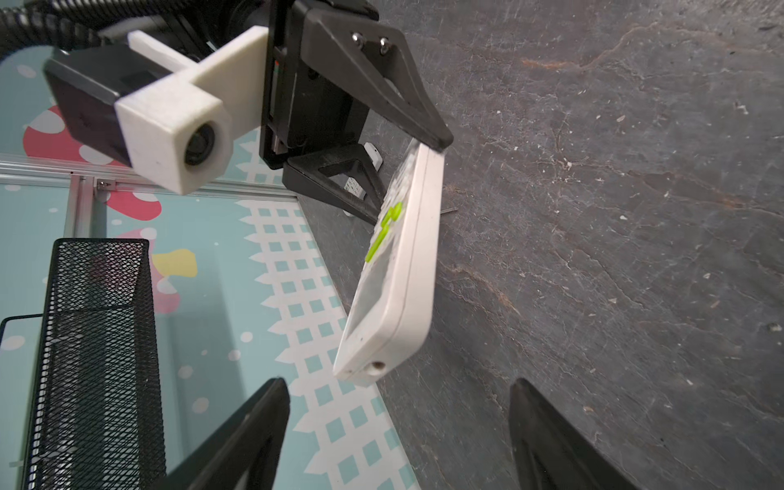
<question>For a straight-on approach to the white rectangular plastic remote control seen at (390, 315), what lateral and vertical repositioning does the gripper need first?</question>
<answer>1 mm to the left and 34 mm up should do it.</answer>
